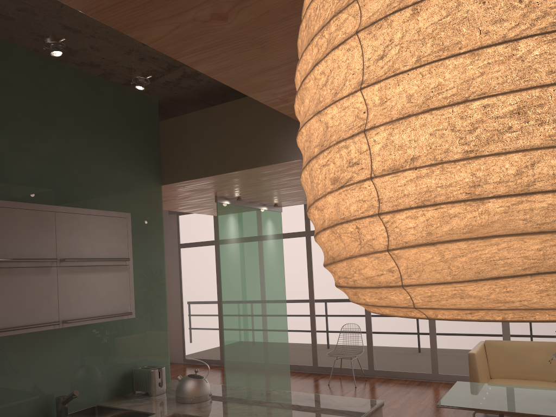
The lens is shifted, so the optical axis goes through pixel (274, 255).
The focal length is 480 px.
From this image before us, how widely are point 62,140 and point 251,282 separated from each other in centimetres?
261

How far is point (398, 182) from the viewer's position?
0.32m

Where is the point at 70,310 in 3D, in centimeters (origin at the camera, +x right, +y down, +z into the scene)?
(-126, 34, 297)

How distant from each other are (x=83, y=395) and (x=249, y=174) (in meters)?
2.11

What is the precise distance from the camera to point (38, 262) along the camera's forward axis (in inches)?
111

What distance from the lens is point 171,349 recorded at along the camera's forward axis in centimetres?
1014

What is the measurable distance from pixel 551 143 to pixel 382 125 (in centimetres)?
10

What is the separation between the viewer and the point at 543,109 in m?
0.26

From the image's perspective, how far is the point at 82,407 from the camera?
11.3 feet

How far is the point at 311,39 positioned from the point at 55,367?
134 inches

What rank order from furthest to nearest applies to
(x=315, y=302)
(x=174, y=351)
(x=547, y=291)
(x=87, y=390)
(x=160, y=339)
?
1. (x=174, y=351)
2. (x=315, y=302)
3. (x=160, y=339)
4. (x=87, y=390)
5. (x=547, y=291)

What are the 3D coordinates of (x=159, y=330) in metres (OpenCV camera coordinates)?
(-0.99, 0.65, 4.12)

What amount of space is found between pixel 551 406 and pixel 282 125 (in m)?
3.19

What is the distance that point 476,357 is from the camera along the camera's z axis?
17.4 feet

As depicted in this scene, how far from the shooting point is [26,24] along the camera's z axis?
2.94 meters

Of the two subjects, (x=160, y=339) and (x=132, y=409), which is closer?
(x=132, y=409)

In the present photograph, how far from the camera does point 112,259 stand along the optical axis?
320 cm

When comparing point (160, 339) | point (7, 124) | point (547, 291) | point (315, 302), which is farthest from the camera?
point (315, 302)

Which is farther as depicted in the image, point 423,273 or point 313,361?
point 313,361

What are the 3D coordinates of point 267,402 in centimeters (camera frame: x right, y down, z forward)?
(-5, 103, 334)

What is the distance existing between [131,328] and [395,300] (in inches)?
148

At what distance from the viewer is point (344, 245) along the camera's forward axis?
0.39 metres

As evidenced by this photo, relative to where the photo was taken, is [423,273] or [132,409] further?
[132,409]
